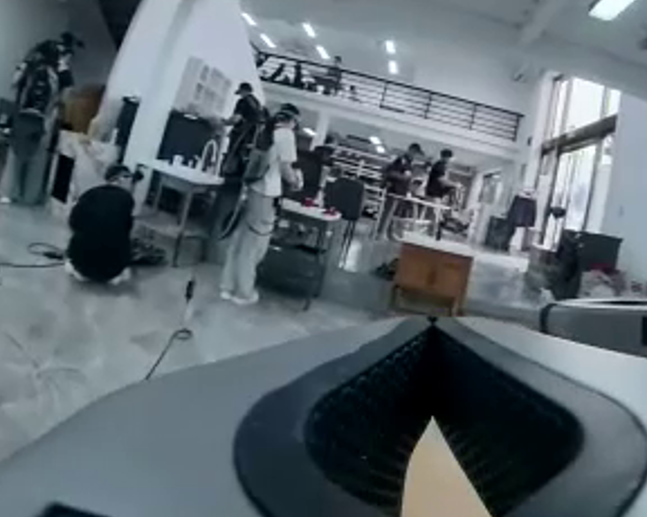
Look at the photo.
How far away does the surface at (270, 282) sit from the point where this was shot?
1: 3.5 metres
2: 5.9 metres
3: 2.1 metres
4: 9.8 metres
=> 1
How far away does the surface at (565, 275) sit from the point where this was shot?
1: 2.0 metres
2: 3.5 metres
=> 2
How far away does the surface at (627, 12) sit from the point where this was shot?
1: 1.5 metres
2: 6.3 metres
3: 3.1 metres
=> 1
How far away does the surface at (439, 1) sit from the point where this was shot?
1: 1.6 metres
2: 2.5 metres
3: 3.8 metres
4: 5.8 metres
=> 2
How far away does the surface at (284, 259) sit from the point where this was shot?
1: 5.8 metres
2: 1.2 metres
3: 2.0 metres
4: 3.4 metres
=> 4
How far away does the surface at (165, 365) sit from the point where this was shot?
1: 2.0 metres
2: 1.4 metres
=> 1
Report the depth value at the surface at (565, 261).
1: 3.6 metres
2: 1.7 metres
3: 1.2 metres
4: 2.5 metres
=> 1
